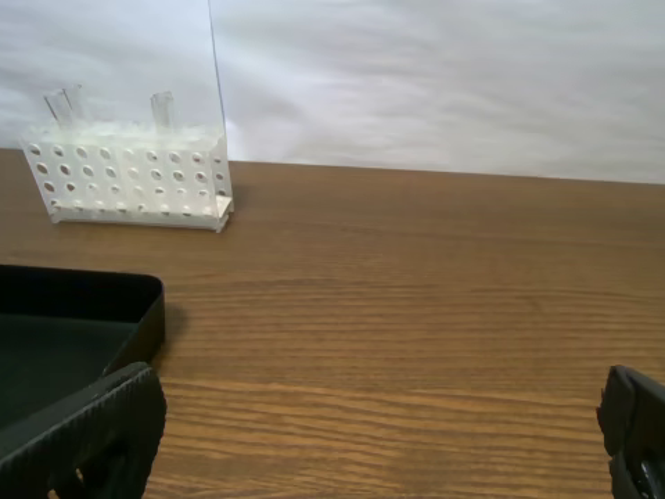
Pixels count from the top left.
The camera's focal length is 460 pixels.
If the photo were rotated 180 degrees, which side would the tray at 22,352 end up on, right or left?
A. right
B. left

A

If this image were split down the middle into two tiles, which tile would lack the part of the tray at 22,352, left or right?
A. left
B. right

B

